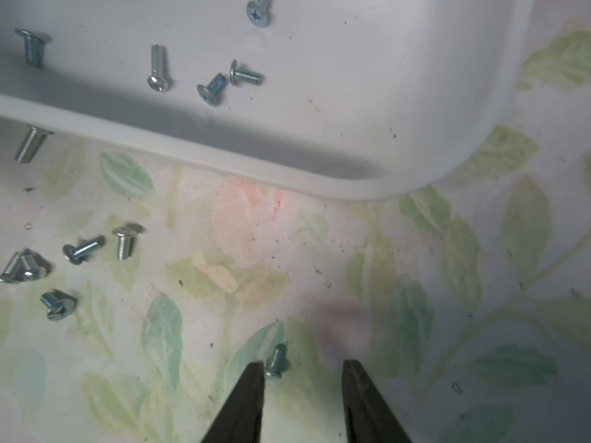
Q: you're the gripper. is the screw @ (208, 91) less than 7 centimeters from your fingertips? Write 1 for yes and 0 for no.
A: 0
